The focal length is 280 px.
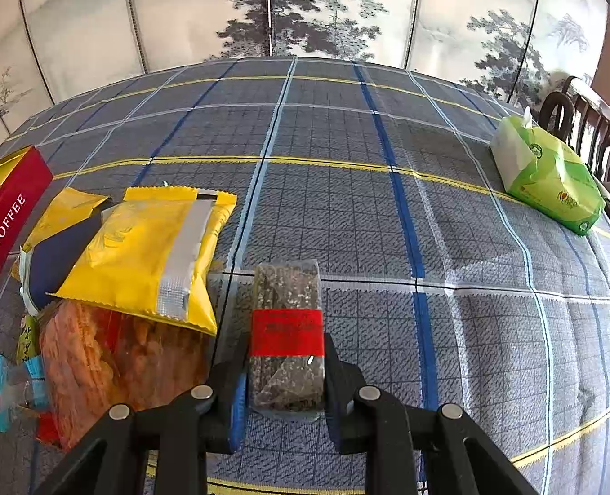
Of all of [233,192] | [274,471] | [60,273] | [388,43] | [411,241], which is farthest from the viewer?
[388,43]

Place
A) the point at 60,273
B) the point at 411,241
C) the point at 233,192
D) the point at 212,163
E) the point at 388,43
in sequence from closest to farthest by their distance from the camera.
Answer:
1. the point at 60,273
2. the point at 411,241
3. the point at 233,192
4. the point at 212,163
5. the point at 388,43

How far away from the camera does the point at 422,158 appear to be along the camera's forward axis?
0.750 feet

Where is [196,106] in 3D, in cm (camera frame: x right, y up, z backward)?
(-12.5, 17.1, -28.1)

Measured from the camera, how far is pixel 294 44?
0.741 m

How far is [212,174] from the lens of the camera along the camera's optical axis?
0.657ft

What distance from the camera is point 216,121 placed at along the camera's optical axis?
0.254 metres

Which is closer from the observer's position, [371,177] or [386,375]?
[386,375]

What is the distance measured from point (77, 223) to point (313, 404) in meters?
0.180

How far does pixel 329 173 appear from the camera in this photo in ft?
0.670

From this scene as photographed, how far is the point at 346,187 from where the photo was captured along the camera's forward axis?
0.640 ft

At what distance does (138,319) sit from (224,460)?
2.95 inches

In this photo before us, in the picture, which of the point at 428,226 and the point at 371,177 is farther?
the point at 371,177

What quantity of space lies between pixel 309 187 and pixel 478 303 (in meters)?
0.136

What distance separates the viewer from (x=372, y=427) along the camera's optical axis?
0.061m

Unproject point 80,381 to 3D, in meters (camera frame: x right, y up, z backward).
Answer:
(-0.088, -0.052, -0.072)

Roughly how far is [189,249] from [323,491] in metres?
0.122

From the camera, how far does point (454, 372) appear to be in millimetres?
117

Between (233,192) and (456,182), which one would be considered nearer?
(233,192)

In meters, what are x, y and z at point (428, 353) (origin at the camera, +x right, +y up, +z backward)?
(0.064, -0.053, -0.124)

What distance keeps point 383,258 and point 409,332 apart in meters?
0.046

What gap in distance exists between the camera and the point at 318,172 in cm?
20.4

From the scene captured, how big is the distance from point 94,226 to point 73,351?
3.53 inches
